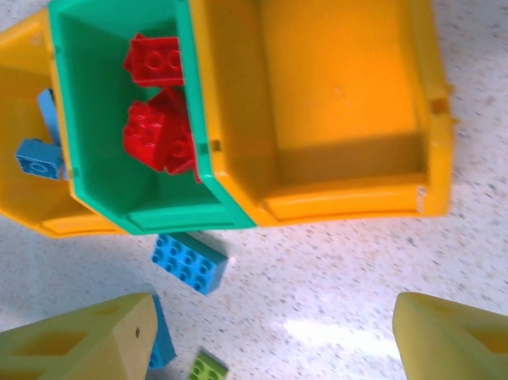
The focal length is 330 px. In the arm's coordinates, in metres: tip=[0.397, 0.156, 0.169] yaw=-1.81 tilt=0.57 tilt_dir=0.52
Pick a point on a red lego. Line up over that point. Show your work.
Red lego: at (153, 59)
Going straight down, the gripper lands at: (362, 221)
Gap right in the image: about -0.145 m
Gap up in the image: about 0.121 m
Image right, in the arm's axes = (cos(yaw), sin(yaw)) = (cos(-1.81), sin(-1.81)) = (-0.237, -0.972)
Image up, in the arm's axes = (-sin(yaw), cos(yaw)) = (0.972, -0.237)
Move = gap right * image right + gap up * image up = -0.145 * (-0.237, -0.972) + 0.121 * (0.972, -0.237) = (0.152, 0.112) m
Goal = tip + move = (0.397, 0.156) + (0.152, 0.112) = (0.549, 0.268) m
Distance to move = sqrt(0.152^2 + 0.112^2) = 0.189 m
Lined up before the move (within 0.02 m)? 0.189 >= 0.02, so no
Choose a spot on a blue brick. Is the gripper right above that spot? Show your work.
Blue brick: at (189, 259)
Going straight down, the gripper lands at: (362, 221)
Gap right in the image: about -0.139 m
Gap up in the image: about -0.037 m
Image right, in the arm's axes = (cos(yaw), sin(yaw)) = (cos(-1.81), sin(-1.81)) = (-0.237, -0.972)
Image up, in the arm's axes = (-sin(yaw), cos(yaw)) = (0.972, -0.237)
Move = gap right * image right + gap up * image up = -0.139 * (-0.237, -0.972) + (-0.037) * (0.972, -0.237) = (-0.003, 0.144) m
Goal = tip + move = (0.397, 0.156) + (-0.003, 0.144) = (0.394, 0.300) m
Distance to move = sqrt((-0.003)^2 + 0.144^2) = 0.144 m
Lined up (within 0.02 m)? 0.144 >= 0.02, so no
